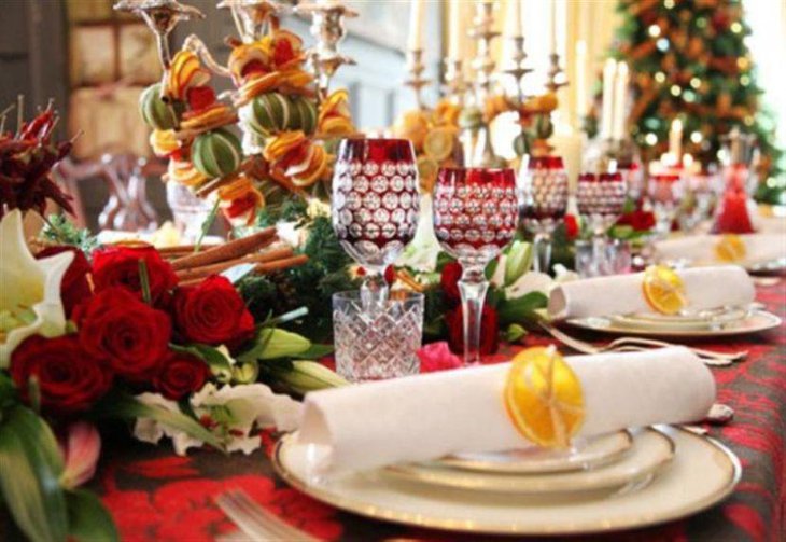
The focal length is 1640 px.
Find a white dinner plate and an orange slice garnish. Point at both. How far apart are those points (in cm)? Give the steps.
White dinner plate: pixel (553, 483), depth ≈ 101.5 cm
Orange slice garnish: pixel (544, 398), depth ≈ 107.9 cm
Difference across the image ≈ 4.8 cm
Depth difference = 107.9 - 101.5 = 6.4 cm
Straight-line distance = √(difference across the image² + depth difference²) = √(4.8² + 6.4²) = 8.0 cm
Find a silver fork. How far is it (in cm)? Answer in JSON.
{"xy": [637, 344], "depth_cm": 159.8}
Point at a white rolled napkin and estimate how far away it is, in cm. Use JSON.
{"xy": [486, 415], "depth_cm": 106.8}
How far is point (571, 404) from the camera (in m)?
1.082
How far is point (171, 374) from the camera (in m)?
1.147
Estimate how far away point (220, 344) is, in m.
1.205
